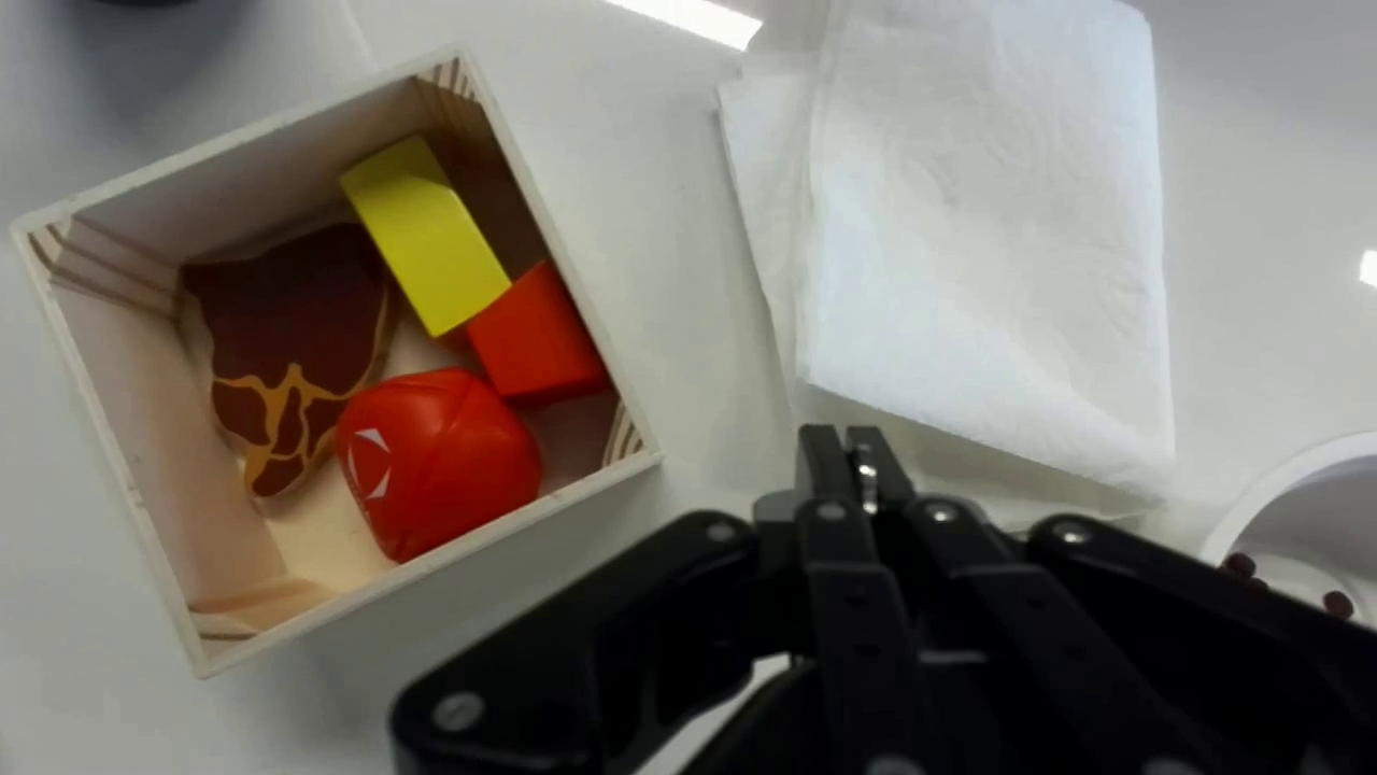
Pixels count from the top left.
how long is the yellow block
Answer in inches. 2.3
Does the yellow block have a width larger than 2 inches? Yes or no? No
Tell me the distance from the viewpoint to the wooden box. Answer in inches. 9.6
How far are the yellow block at (413,213) and the wooden box at (265,572) from each other (inches)? 4.7
